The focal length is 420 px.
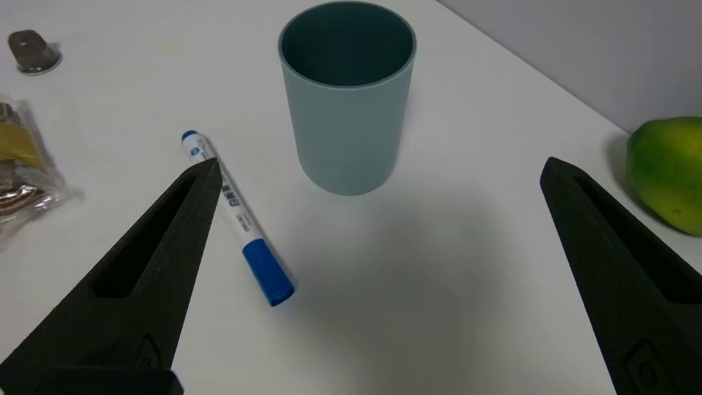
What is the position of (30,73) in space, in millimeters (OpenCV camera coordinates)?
(-280, -108, 355)

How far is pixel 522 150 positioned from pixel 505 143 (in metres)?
0.01

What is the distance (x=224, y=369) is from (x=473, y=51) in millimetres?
332

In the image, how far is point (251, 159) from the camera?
0.31 metres

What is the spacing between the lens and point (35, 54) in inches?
13.49

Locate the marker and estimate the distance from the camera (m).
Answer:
(238, 219), 0.265 m

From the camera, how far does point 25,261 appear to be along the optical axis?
0.26 meters

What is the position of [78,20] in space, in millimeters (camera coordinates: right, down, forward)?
(-267, -173, 398)

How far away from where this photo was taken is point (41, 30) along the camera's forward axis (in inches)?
15.33

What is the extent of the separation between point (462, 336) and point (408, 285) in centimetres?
4.2

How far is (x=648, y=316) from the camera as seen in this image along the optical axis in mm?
75

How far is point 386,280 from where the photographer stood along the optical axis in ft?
0.85

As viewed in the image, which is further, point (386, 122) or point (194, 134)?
point (194, 134)

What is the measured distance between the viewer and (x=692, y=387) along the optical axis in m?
0.07

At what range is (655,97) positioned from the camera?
303 millimetres

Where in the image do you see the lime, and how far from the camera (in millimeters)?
(692, 173), 252 millimeters

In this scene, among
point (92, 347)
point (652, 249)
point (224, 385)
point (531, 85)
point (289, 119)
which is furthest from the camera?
point (531, 85)

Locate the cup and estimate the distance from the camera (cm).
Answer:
[346,97], 20.8 cm

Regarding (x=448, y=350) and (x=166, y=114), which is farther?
(x=166, y=114)

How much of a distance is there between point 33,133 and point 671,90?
47.4 cm
